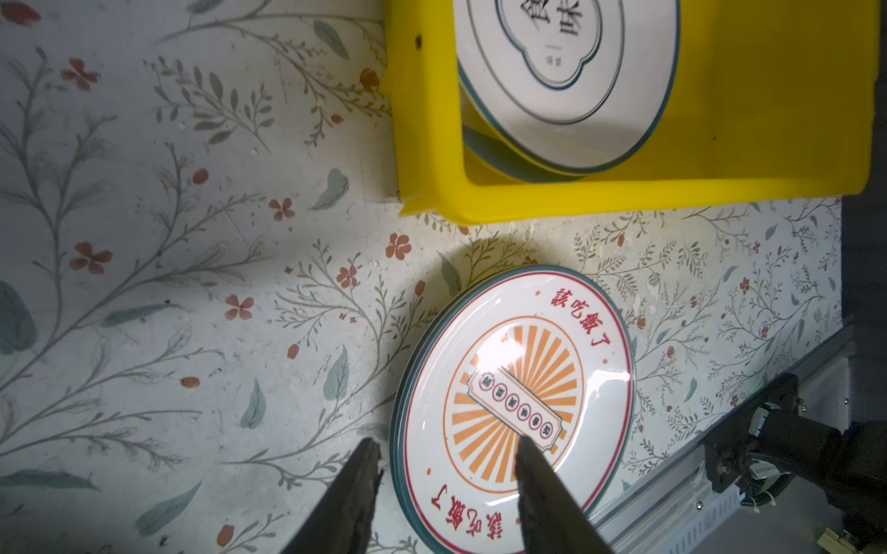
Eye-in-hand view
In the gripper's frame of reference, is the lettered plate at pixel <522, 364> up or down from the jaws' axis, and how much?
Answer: down 6.8 centimetres
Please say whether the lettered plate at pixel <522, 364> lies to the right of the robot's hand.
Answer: yes
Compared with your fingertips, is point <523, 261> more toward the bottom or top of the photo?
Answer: top
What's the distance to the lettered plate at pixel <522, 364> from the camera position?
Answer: 22.9 centimetres
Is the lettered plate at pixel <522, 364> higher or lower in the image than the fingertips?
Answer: higher
